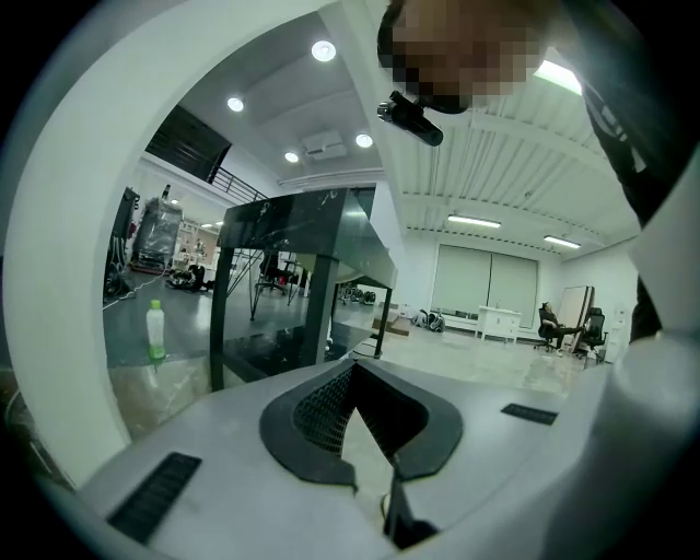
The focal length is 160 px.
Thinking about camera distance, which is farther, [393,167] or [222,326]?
[393,167]

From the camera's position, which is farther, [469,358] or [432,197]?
[432,197]

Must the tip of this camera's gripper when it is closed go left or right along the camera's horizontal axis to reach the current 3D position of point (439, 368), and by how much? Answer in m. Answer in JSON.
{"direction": "right", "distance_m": 0.919}

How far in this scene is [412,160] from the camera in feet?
7.449

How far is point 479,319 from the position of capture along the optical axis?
357.4 cm

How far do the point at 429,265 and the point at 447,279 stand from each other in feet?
2.345

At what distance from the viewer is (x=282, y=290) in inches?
112.13

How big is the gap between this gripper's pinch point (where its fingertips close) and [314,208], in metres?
0.320

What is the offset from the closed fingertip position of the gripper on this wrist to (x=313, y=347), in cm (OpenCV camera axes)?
(-9.3, 9.0, 21.6)

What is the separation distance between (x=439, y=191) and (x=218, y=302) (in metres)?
3.733

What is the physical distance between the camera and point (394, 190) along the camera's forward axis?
9.513 feet

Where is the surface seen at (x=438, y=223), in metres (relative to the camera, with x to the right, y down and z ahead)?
(2.396, -1.580, 4.272)

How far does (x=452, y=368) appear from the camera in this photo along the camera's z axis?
61.60 inches

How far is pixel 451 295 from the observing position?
177.03 inches

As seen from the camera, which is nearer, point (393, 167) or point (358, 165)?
point (393, 167)

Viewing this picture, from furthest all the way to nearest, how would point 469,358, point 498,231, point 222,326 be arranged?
point 498,231, point 469,358, point 222,326

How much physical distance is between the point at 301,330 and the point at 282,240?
2.213 ft

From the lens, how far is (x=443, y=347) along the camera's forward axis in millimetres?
2383

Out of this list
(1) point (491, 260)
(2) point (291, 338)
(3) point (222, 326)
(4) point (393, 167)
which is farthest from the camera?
(1) point (491, 260)

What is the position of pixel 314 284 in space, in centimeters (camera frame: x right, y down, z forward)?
(-8.2, 1.2, 33.8)

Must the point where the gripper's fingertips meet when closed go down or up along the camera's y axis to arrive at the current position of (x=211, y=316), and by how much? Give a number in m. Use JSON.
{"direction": "down", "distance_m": 0.083}

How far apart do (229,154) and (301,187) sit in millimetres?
3196

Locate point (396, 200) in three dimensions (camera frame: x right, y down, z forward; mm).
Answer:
(894, -1648, 3213)

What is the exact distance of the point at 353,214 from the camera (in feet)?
1.191

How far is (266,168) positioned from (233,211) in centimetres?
735.2

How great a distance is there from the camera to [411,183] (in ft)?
9.373

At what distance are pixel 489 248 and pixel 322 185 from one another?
6.534m
